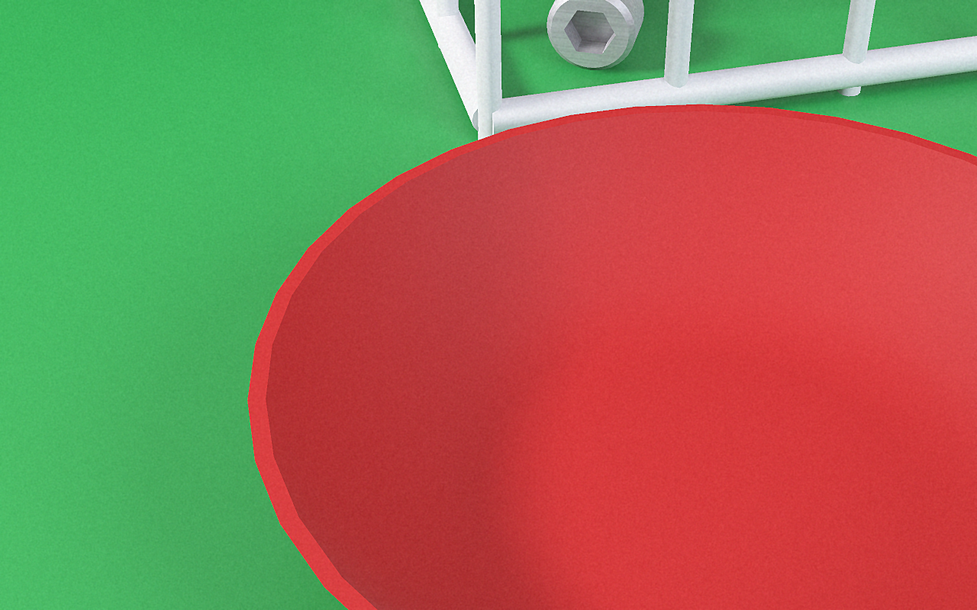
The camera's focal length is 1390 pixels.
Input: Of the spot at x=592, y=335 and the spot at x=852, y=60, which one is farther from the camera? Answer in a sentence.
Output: That would be the spot at x=852, y=60.
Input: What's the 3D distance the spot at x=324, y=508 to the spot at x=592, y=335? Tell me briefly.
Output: About 8.6 cm apart.
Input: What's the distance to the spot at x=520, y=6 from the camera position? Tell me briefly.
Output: Around 42.0 cm.
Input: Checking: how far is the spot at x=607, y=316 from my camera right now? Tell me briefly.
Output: Looks like 29.3 cm.
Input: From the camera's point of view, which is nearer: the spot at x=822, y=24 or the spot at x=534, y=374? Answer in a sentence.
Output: The spot at x=534, y=374 is closest.
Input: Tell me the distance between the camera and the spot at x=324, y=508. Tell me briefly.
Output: Depth: 22.3 cm.
